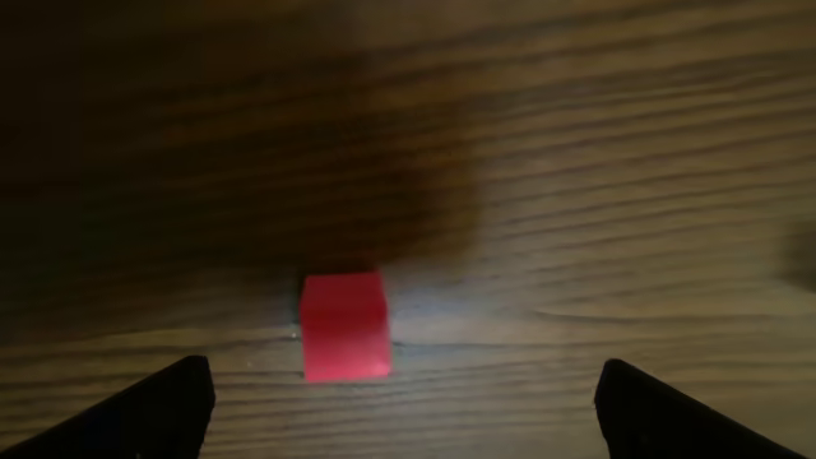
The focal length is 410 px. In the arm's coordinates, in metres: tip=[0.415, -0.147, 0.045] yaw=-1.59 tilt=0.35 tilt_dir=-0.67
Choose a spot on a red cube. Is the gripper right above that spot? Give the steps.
Red cube: pixel (346, 327)
Where the gripper would land: (386, 334)
Error right in the image ≈ -0.012 m
Error up in the image ≈ 0.003 m
Image right, in the arm's axes = (cos(yaw), sin(yaw)) = (cos(-1.59), sin(-1.59)) = (-0.019, -1.000)
Image up, in the arm's axes = (-sin(yaw), cos(yaw)) = (1.000, -0.019)
Move = error right × image right + error up × image up = -0.012 × (-0.019, -1.000) + 0.003 × (1.000, -0.019) = (0.003, 0.012) m
New position = tip + move = (0.415, -0.147) + (0.003, 0.012) = (0.418, -0.135) m
Distance to move = √(0.003² + 0.012²) = 0.012 m
Lined up (within 0.02 m)? 0.012 < 0.02, so yes
